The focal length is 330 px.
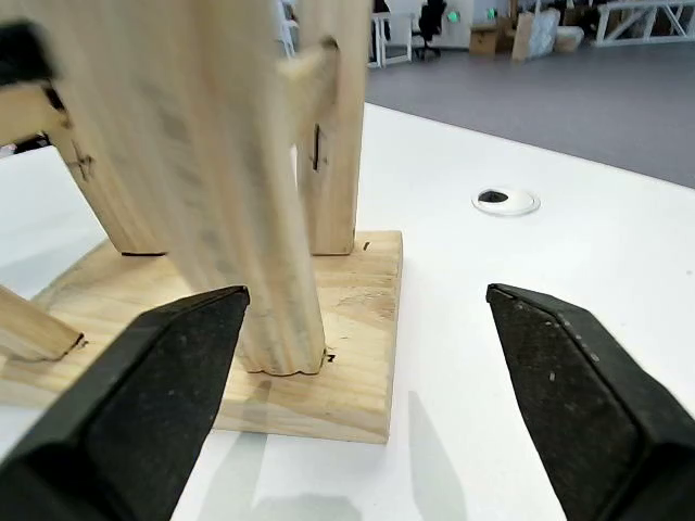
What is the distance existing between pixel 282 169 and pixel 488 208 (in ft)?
0.808

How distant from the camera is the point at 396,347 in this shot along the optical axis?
190mm

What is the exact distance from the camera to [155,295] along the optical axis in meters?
0.206

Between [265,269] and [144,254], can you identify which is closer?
[265,269]

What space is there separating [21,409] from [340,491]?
0.186 metres

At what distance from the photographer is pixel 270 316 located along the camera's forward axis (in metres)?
0.126

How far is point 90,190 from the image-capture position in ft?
0.727

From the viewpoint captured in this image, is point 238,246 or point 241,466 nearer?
point 238,246

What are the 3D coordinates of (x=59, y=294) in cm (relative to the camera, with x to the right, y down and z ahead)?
(-20.3, 1.2, 22.4)

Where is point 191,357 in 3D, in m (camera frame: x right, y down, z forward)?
(-0.036, 0.018, 0.072)

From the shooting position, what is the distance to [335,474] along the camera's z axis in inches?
5.59

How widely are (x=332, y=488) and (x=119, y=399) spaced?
113 mm

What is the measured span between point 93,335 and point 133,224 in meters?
0.088

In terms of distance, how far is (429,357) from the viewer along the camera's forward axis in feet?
0.598

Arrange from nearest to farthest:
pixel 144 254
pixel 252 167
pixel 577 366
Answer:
pixel 577 366
pixel 252 167
pixel 144 254

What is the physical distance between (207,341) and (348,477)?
9.9 centimetres

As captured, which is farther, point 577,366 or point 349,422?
point 349,422

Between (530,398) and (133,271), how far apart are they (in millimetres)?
258

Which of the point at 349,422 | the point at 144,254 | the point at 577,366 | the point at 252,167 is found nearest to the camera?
the point at 577,366

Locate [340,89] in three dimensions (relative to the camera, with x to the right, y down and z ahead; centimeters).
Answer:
(-0.8, -9.5, 16.7)

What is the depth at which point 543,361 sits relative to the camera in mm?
72

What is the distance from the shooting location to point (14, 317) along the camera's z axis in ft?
0.514

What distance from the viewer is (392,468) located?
142 mm
